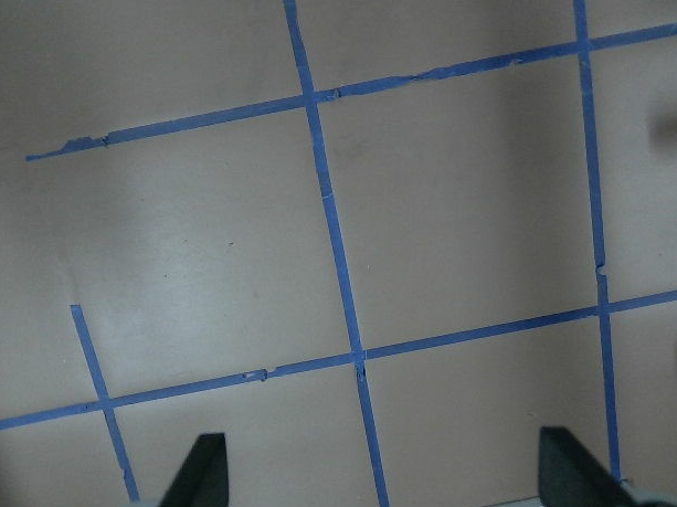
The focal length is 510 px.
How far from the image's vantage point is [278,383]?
1.630ft

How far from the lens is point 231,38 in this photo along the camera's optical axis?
1.412ft

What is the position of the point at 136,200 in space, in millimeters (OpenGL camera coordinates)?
(-179, 47, -456)

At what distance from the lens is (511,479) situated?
52.7 centimetres

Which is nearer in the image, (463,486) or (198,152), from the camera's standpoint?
(198,152)

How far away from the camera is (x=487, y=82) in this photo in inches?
17.45

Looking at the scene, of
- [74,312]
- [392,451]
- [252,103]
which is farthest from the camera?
[392,451]

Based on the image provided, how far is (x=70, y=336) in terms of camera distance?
0.480m

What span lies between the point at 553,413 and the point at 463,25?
0.378m

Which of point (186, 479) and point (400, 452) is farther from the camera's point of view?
point (400, 452)

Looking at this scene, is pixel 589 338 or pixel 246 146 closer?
pixel 246 146

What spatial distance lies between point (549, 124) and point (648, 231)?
14.1 cm

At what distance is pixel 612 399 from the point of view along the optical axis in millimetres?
511

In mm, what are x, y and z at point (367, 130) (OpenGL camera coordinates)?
(25, 107, -449)

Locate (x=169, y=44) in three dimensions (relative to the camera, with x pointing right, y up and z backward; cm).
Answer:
(-14.1, 17.4, -43.0)

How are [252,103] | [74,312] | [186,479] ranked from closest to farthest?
[186,479]
[252,103]
[74,312]

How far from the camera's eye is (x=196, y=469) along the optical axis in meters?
0.123

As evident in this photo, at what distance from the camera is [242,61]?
0.434 m

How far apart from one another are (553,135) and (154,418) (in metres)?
0.458

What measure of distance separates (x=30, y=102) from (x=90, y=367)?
0.243 metres

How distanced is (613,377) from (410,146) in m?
0.306

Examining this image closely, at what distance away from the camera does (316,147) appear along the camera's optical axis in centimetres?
45.1

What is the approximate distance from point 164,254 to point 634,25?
0.457m
